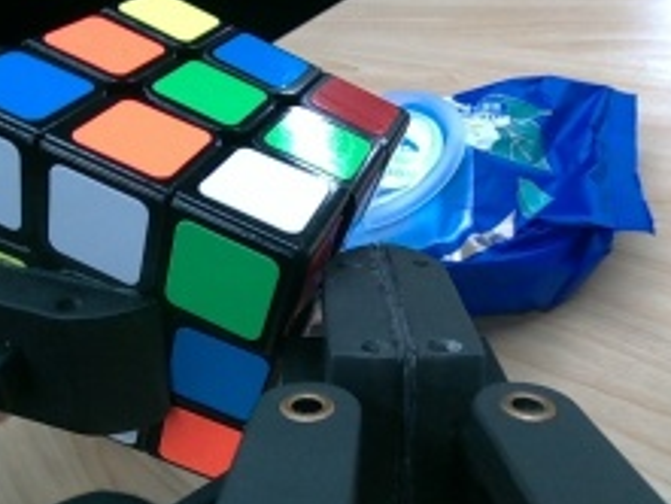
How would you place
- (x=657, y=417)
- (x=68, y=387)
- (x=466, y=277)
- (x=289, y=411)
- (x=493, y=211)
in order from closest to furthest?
(x=289, y=411) → (x=68, y=387) → (x=657, y=417) → (x=466, y=277) → (x=493, y=211)

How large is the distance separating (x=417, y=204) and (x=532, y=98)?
0.279 feet

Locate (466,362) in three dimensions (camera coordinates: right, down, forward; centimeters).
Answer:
(1.5, 1.3, 7.6)

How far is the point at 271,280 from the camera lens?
0.089m

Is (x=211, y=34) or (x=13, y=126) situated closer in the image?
(x=13, y=126)

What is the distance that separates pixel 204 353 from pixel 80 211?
27 mm

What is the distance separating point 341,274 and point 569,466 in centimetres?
4.4

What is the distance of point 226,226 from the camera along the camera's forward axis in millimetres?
86

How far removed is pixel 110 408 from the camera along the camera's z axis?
0.095 meters

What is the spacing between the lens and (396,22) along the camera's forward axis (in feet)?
1.679

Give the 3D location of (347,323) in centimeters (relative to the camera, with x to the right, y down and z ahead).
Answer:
(0.1, 0.9, 8.4)

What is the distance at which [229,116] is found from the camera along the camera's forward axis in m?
0.102

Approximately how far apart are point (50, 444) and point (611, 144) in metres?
0.256

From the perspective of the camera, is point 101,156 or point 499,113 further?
point 499,113

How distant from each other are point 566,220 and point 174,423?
0.156 m

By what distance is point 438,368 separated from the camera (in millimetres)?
76

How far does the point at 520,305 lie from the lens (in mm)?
233

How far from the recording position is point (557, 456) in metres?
0.064

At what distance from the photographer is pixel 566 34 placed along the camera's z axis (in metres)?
0.410

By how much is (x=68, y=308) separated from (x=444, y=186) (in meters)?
0.179

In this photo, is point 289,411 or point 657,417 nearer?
point 289,411

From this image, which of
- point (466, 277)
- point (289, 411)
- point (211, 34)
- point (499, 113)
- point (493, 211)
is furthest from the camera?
point (499, 113)

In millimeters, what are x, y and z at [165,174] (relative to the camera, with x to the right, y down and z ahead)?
(-23, -10, 88)
